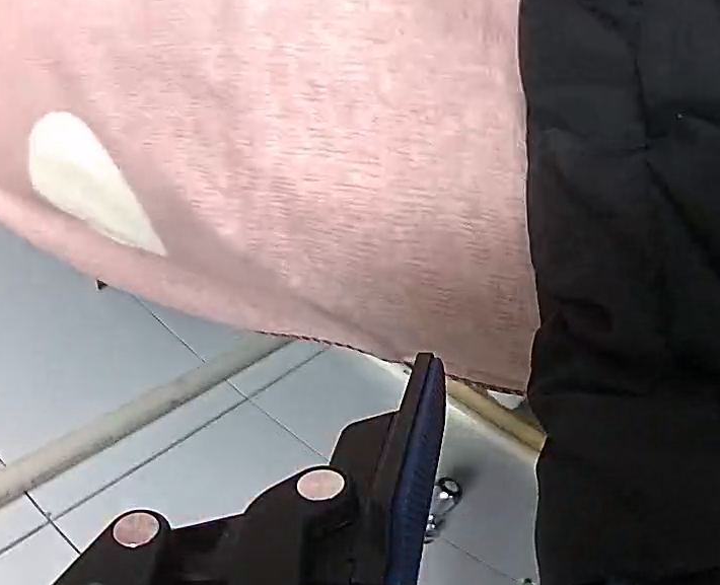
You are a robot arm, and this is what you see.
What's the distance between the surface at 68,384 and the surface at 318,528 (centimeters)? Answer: 53.3 cm
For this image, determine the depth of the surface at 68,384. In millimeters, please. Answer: 533 mm
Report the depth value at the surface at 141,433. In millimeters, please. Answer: 534 mm
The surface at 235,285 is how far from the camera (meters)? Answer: 0.196 m
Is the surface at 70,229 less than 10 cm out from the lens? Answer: No
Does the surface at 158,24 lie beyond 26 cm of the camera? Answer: No
